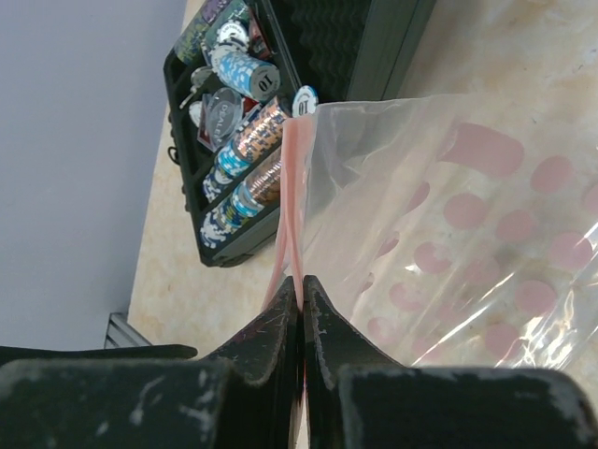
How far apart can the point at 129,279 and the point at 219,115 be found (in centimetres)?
44.8

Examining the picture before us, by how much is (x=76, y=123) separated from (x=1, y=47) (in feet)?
0.434

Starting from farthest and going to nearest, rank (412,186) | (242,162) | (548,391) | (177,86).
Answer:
1. (177,86)
2. (242,162)
3. (412,186)
4. (548,391)

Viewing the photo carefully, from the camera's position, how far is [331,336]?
89mm

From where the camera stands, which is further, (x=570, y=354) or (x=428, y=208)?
(x=428, y=208)

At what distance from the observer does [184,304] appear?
1.947 feet

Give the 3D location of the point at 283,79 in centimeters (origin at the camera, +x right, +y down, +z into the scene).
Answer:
(-1.6, -14.7, 41.4)

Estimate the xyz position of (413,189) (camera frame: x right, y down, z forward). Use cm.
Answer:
(9.9, -3.0, 34.6)

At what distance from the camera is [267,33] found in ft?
1.420

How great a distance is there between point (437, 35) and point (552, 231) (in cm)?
19.8

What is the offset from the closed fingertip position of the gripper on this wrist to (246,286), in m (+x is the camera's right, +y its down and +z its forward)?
(-0.066, 0.055, 0.350)

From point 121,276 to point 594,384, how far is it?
0.728m

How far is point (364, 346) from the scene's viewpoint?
0.083 meters

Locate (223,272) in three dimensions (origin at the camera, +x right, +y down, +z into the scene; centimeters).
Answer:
(-9.8, 6.3, 53.4)

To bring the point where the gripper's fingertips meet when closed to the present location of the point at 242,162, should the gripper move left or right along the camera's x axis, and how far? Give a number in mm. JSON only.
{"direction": "left", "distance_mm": 61}

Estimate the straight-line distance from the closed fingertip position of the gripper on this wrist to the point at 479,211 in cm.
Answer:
21.6

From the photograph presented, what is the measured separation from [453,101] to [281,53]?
0.184m

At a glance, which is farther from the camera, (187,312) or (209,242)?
(187,312)

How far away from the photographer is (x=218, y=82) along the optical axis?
493 mm

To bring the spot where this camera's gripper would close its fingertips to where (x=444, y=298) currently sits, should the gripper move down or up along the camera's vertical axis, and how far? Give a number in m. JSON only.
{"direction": "down", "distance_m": 0.038}

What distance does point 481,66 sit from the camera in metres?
0.323

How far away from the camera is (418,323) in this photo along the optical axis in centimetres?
33.2

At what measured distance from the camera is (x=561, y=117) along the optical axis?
27.9 centimetres

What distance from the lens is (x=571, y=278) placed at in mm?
265

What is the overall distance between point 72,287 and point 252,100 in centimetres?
49.0

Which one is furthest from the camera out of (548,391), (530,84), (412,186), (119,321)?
(119,321)
